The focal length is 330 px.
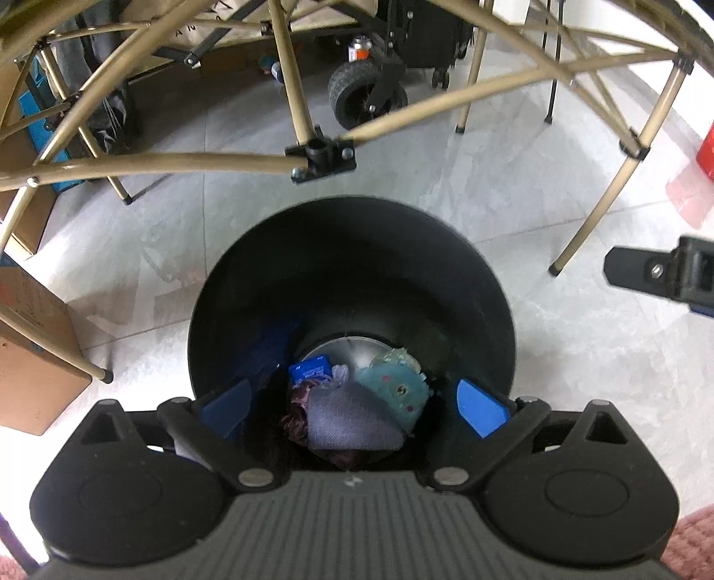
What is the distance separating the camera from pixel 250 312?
0.918 ft

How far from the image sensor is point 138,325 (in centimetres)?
50.2

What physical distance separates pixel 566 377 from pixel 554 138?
0.703 m

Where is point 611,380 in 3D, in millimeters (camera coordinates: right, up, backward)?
(460, -148, -455)

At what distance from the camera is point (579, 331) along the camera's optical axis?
0.500m

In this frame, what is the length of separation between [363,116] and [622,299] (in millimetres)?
691

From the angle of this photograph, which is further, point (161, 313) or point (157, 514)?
point (161, 313)

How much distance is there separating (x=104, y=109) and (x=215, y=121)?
35.3cm

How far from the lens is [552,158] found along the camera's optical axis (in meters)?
0.717

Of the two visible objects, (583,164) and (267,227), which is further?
(583,164)

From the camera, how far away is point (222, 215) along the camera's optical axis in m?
0.609

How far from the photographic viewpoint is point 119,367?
0.464 m

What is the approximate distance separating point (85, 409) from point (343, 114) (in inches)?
30.99

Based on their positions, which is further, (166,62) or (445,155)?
(445,155)

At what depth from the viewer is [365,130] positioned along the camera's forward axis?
0.223 meters

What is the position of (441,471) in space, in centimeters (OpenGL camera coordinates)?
(1.8, -3.6, -6.2)

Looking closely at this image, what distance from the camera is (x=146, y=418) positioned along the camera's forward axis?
8.0cm

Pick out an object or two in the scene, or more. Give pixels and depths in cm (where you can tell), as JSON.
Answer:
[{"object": "black round trash bin", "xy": [352, 249], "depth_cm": 30.5}, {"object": "grey cloth wad", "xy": [352, 420]}, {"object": "blue packet", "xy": [309, 370], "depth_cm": 44.0}, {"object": "teal wrapper", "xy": [396, 388], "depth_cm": 37.4}]
